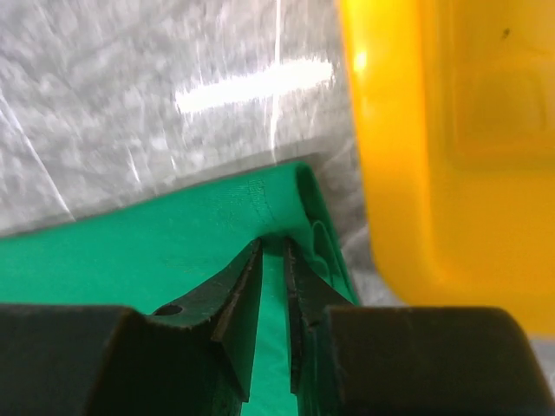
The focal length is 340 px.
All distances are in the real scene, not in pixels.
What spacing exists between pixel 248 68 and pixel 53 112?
0.361ft

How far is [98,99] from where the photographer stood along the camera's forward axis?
0.155m

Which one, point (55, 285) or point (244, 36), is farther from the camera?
point (55, 285)

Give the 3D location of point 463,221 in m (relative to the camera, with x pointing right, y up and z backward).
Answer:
(0.062, -0.005, -0.118)

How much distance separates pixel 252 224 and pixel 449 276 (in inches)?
3.20

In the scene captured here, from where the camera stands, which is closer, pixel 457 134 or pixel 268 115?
pixel 457 134

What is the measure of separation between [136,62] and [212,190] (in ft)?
0.200

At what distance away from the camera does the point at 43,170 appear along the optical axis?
7.37 inches

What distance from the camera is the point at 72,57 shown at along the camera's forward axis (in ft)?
0.493

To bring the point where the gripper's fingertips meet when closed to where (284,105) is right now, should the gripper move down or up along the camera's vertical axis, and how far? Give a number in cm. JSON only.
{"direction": "up", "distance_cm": 5.6}

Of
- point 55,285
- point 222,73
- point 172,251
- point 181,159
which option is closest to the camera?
point 222,73

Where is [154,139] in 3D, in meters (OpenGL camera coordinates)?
(-0.058, 0.030, -0.153)

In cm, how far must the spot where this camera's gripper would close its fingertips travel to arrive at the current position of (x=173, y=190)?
5.5

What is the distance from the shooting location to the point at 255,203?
5.77 inches

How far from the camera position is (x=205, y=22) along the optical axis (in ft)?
0.406

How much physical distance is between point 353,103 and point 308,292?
67 millimetres

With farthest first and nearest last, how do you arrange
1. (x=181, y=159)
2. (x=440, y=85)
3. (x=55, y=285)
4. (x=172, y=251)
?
(x=55, y=285), (x=172, y=251), (x=181, y=159), (x=440, y=85)

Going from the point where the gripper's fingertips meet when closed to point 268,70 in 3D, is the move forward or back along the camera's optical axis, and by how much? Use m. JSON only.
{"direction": "back", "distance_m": 0.026}

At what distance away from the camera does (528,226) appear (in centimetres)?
11.1

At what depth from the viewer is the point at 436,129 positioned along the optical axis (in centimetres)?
11.0

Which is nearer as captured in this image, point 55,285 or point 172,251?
point 172,251

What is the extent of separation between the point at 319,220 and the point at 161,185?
3.06 inches

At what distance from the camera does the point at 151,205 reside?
0.169 meters

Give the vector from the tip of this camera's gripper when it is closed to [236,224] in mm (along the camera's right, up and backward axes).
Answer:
(-17, 10, -7)

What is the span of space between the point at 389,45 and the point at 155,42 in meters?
0.090

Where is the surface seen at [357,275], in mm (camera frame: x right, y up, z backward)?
(31, -29, -145)

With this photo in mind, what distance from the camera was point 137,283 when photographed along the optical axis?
0.202 meters
